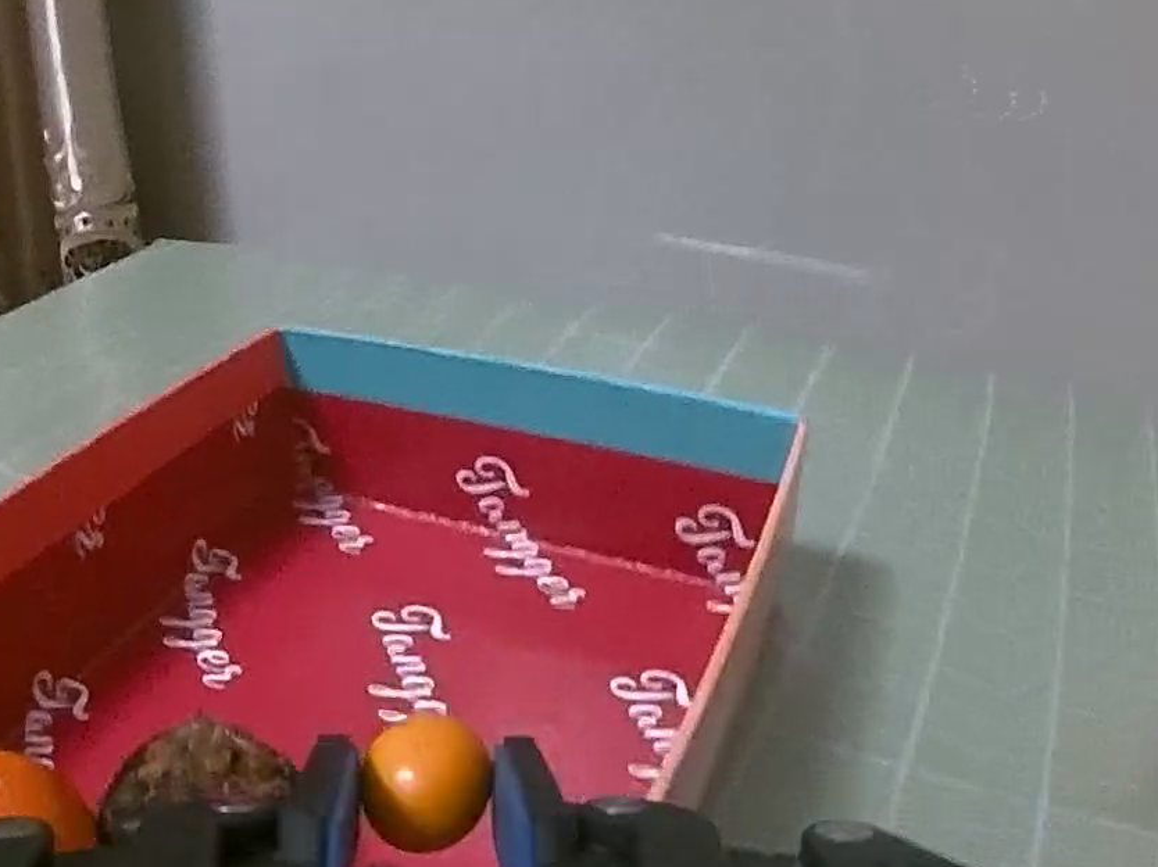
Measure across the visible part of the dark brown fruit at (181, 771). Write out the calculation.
Physical span ≈ 3.7 cm
Edges: (107, 786), (278, 752)
Span in the image = √((278 - 107)² + (786 - 752)²) = 174 px
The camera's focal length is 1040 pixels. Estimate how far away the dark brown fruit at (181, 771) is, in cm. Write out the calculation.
Distance = focal length × physical span / span in the image = 1040 × 3.7 / 174 = 22.1 cm
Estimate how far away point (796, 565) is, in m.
0.30
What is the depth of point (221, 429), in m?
0.31
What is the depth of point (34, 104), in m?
0.65
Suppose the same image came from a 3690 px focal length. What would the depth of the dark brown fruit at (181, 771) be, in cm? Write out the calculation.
Distance = focal length × physical span / span in the image = 3690 × 3.7 / 174 = 78.5 cm
